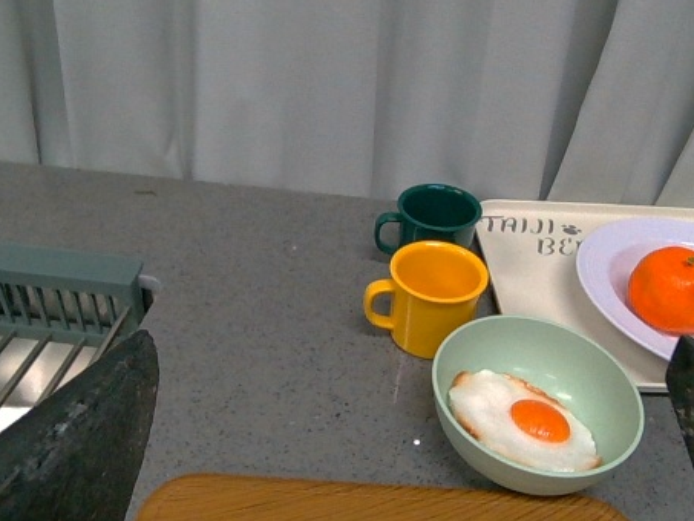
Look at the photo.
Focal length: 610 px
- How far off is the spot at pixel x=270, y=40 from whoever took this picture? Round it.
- The depth is 61 cm.
